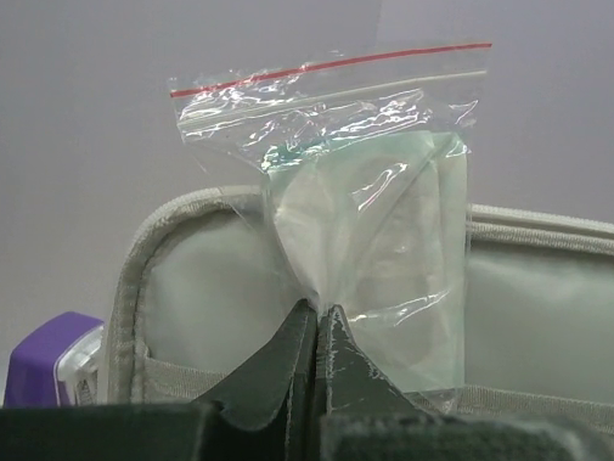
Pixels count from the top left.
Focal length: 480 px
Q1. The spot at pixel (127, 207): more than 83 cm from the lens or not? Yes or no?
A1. no

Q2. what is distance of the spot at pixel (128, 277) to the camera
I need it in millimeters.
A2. The depth is 163 mm.

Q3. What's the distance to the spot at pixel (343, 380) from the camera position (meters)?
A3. Depth: 0.087 m.

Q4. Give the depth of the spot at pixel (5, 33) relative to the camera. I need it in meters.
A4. The camera is 0.365 m from the spot at pixel (5, 33).

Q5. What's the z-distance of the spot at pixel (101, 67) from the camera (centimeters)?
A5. About 42.9 cm from the camera.

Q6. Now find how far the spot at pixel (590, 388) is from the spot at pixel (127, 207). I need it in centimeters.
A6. Roughly 45.3 cm in a straight line.

